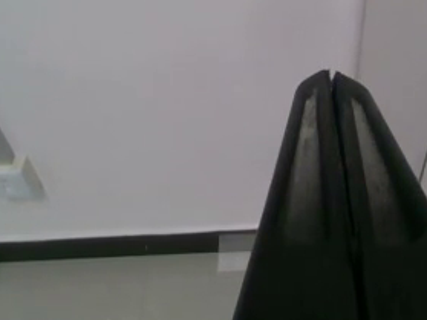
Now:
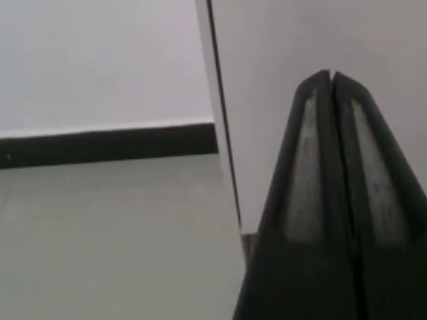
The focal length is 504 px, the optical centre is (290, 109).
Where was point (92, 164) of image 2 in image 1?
[218, 252]
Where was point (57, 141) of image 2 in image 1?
[194, 237]
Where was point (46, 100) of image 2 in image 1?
[192, 208]
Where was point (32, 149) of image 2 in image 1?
[172, 241]
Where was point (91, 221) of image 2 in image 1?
[225, 307]
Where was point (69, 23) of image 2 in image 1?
[227, 160]
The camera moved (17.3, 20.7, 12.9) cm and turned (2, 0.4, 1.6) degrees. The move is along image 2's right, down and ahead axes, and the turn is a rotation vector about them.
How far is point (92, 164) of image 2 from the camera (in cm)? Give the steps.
Match in image 1: (218, 252)
Lens distortion: small
Corrected for the turn = (218, 252) rotated by (-2, -0.4, -1.6) degrees = (218, 273)
Disparity in x = 218 - 92 = 126 px
Pixels from centre = 218 - 290 = -72 px
Depth = (focal length * move right - pixels from centre * move ahead) / disparity = (504 * 17.3 - (-72) * 12.9) / 126 = (8719.2 - (-928.8)) / 126 = 9648 / 126 = 76.6 cm
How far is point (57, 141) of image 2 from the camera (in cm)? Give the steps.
Match in image 1: (194, 237)
Lens distortion: small
Corrected for the turn = (194, 237) rotated by (-2, -0.4, -1.6) degrees = (193, 259)
Disparity in x = 193 - 57 = 136 px
Pixels from centre = 193 - 290 = -97 px
Depth = (focal length * move right - pixels from centre * move ahead) / disparity = (504 * 17.3 - (-97) * 12.9) / 136 = (8719.2 - (-1251.3)) / 136 = 9970.5 / 136 = 73.3 cm
